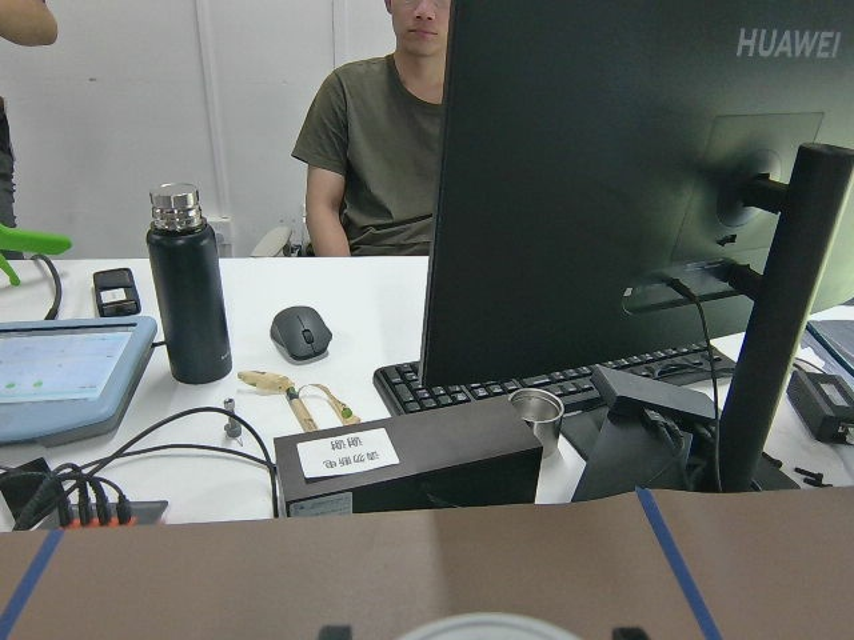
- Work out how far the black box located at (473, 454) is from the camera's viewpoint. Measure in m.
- Depth: 0.537 m.
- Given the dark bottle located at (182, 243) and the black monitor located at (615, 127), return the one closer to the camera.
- The black monitor.
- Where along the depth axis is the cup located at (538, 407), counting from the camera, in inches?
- I'd estimate 25.4 in.
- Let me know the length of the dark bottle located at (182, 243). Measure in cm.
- Probably 22.8 cm.
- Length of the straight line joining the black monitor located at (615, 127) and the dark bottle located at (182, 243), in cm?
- They're about 44.8 cm apart.
